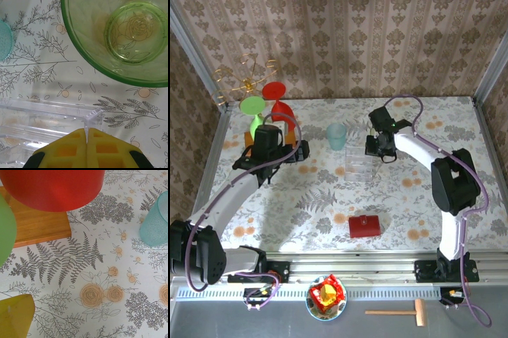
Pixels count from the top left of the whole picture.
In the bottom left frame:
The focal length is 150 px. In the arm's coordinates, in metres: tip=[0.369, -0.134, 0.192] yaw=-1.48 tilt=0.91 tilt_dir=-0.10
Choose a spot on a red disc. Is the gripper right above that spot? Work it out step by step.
Red disc: pixel (50, 178)
Spot straight below the gripper: (84, 309)
Error right in the image ≈ -0.040 m
Error up in the image ≈ 0.064 m
Image right, in the arm's axes = (cos(yaw), sin(yaw)) = (cos(-1.48), sin(-1.48)) = (0.091, -0.996)
Image up, in the arm's axes = (-sin(yaw), cos(yaw)) = (0.996, 0.091)
Move = error right * image right + error up * image up = -0.040 * (0.091, -0.996) + 0.064 * (0.996, 0.091) = (0.060, 0.046) m
New position = tip + move = (0.369, -0.134) + (0.060, 0.046) = (0.429, -0.088) m
Length of the move = sqrt(0.060^2 + 0.046^2) = 0.076 m
Lined up (within 0.02 m)? 0.076 >= 0.02, so no
